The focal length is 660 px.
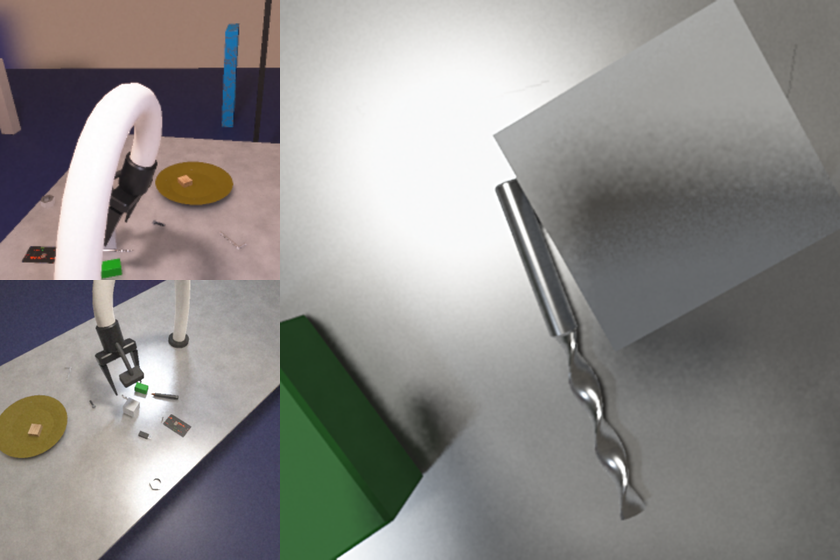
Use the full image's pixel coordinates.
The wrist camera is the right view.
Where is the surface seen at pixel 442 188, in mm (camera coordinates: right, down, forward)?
(-27, -21, 153)

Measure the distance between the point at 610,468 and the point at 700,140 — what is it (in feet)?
0.261

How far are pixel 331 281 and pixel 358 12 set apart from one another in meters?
0.063

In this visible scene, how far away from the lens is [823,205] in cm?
11.1

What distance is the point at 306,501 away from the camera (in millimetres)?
134

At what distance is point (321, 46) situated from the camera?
0.151 m

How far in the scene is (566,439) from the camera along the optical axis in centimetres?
15.6

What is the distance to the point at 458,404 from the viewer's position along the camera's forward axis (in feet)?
0.515

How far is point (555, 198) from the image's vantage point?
0.373ft

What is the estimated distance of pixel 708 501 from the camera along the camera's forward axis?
15.6 cm

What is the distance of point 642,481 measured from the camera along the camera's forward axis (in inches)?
6.16

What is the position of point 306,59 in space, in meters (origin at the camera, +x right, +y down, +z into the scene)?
(-0.059, -0.051, 0.152)

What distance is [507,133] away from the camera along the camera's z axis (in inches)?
4.46

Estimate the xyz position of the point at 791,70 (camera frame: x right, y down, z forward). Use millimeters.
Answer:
(52, -47, 146)

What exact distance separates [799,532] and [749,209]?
8.7 cm
